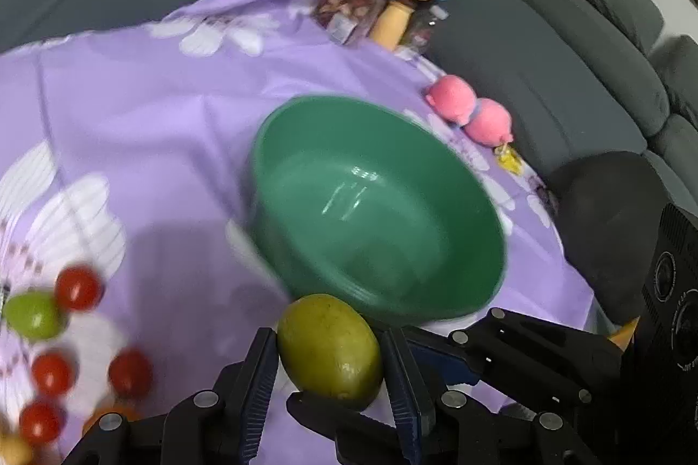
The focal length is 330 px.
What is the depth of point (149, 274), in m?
0.193
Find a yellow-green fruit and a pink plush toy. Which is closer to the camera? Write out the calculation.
Yellow-green fruit: at (330, 349), depth ≈ 10.3 cm
Pink plush toy: at (450, 96), depth ≈ 51.4 cm
Compare the depths: 10.3 < 51.4
Closer: yellow-green fruit
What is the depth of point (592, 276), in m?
0.541
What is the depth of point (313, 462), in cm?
16.6
